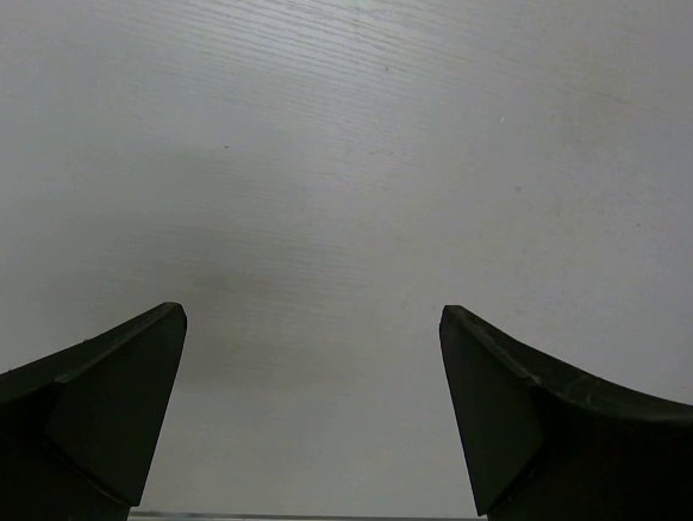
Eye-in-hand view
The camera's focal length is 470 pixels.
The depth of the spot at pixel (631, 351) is 423 mm.
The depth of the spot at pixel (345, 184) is 324 mm.
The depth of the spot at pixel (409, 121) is 321 mm.
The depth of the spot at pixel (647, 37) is 341 mm.
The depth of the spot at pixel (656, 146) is 368 mm.
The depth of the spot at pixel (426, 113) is 322 mm.
